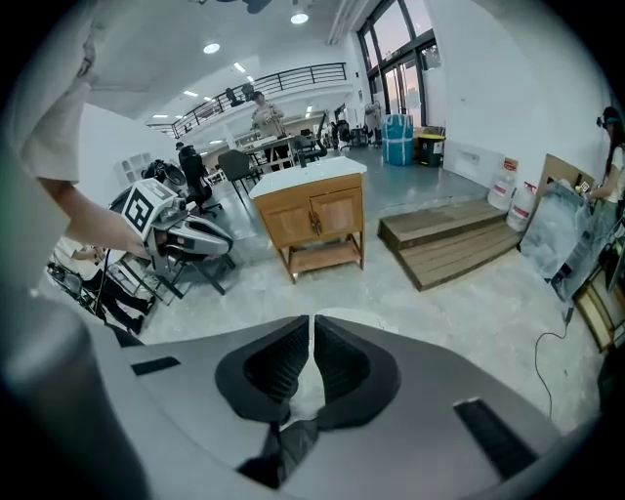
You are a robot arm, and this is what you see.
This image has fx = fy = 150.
Prompt: Out of pixel (x=371, y=121) and pixel (x=245, y=238), which one is the farther away? Return JSON.
Response: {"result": "pixel (x=371, y=121)"}

Prompt: Could you tell me how far apart pixel (x=223, y=217) and pixel (x=189, y=292) really are? In metres, please. Return JSON.
Response: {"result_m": 1.13}

Prompt: Of pixel (x=258, y=211) and pixel (x=223, y=217), which lies nearer to the camera? Return JSON.
Response: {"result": "pixel (x=258, y=211)"}

Prompt: 2 metres — is pixel (x=311, y=232) closer than that to the camera? Return JSON.
Response: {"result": true}

Prompt: Pixel (x=189, y=292) and pixel (x=393, y=122): which of them is farther from the lens? Return JSON.
Response: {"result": "pixel (x=393, y=122)"}

Prompt: Tell me how far it is between pixel (x=371, y=121) and pixel (x=393, y=122). In metres, please. Return JSON.
Response: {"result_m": 2.92}

Prompt: Checking: how far is pixel (x=258, y=211) from pixel (x=245, y=238)? In metres, please. Return JSON.
Response: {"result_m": 0.68}

